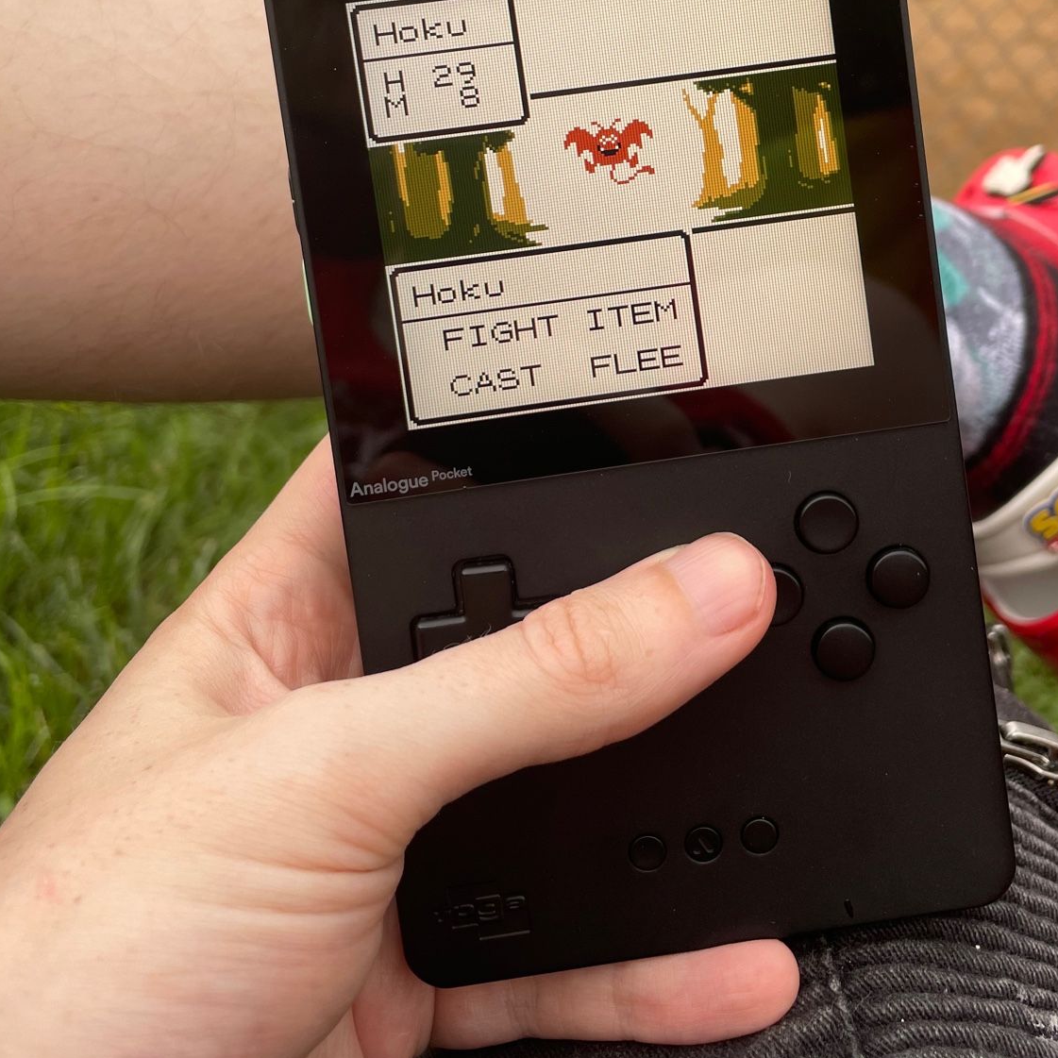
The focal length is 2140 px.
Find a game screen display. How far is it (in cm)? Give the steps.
Location: (610, 182)
Opposite edges: (379, 212), (844, 156)
Size in pixels = √((844 − 379)² + (212 − 156)²) = 468 px
Actual size ≈ 6.5 cm
Distance from the camera = focal length × actual size / size in pixels = 2140 × 6.5 / 468 = 29.7 cm
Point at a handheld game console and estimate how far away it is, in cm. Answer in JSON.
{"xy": [646, 392], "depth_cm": 29.9}
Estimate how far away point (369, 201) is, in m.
0.295
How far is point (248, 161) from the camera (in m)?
0.396
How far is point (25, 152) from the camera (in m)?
0.371
